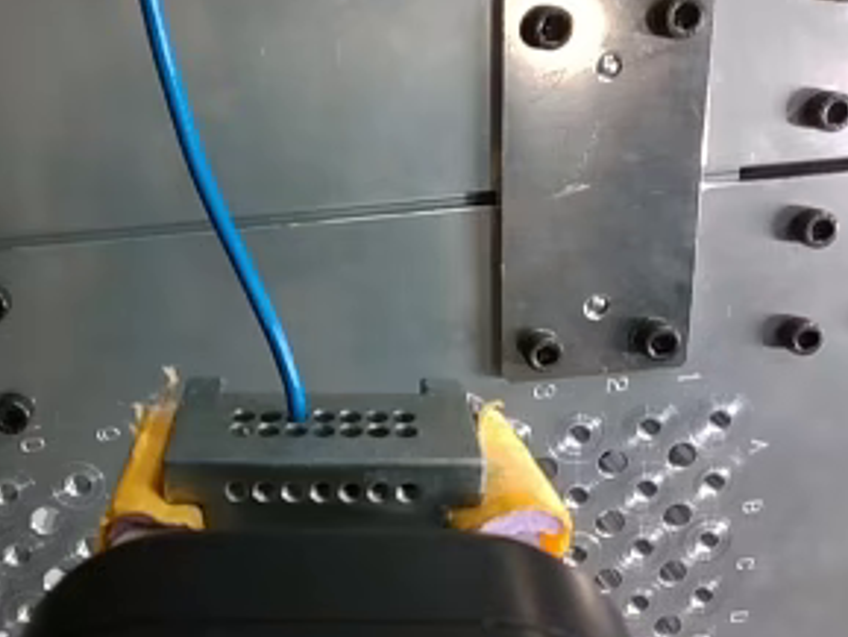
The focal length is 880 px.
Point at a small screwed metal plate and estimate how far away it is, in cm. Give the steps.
Pixel: (602, 174)
Edges: (494, 174), (702, 174)
Span in pixels = 702 − 494 = 208 px
True span ≈ 5.2 cm
Depth = focal length × true span / span in pixels = 880 × 5.2 / 208 = 22.0 cm
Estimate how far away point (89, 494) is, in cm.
24.5
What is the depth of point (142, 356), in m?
0.23
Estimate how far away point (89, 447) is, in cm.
24.0
